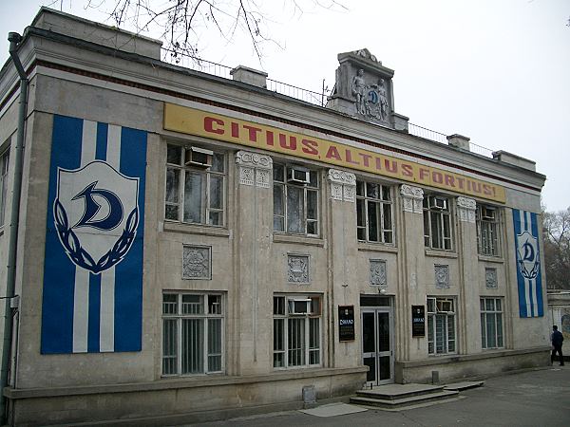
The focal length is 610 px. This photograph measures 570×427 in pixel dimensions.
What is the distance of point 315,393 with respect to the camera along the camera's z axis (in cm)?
1551

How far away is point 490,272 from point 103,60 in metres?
16.0

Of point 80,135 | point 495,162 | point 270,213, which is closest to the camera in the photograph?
point 80,135

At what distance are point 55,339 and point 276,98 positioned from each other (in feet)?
26.6

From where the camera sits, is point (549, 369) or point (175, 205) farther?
point (549, 369)

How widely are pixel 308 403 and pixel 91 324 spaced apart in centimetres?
597

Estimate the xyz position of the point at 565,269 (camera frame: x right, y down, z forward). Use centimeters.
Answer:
(3134, 621, 6775)

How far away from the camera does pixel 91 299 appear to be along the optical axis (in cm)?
1223

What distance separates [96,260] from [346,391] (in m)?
7.76

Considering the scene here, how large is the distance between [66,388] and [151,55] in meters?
7.49

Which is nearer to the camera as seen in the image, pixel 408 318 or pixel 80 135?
pixel 80 135

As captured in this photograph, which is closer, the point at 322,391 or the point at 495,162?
the point at 322,391

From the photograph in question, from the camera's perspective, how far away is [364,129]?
1825 centimetres

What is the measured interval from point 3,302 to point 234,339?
16.7ft

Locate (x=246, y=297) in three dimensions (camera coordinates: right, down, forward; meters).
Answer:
(-0.93, 2.03, 14.66)

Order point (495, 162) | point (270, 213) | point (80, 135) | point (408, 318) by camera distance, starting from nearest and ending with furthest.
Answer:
1. point (80, 135)
2. point (270, 213)
3. point (408, 318)
4. point (495, 162)

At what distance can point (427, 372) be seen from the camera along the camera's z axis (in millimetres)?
18781

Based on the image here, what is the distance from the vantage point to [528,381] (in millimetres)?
20234

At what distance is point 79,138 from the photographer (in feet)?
41.2

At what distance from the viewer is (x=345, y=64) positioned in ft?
61.1

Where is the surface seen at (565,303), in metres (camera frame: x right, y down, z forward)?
(14.17, 4.53, 30.62)

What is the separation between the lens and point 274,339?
15344 mm

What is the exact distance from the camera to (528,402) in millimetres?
16172
